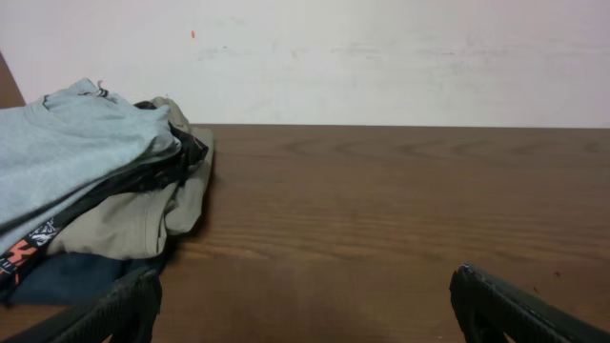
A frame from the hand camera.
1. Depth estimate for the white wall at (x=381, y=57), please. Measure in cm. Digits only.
55
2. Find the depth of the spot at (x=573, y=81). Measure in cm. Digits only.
57
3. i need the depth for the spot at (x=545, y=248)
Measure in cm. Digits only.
33
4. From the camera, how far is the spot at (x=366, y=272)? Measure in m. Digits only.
0.31
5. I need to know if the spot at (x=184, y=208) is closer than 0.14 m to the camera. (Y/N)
N.
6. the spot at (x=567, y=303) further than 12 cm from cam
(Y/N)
Y.
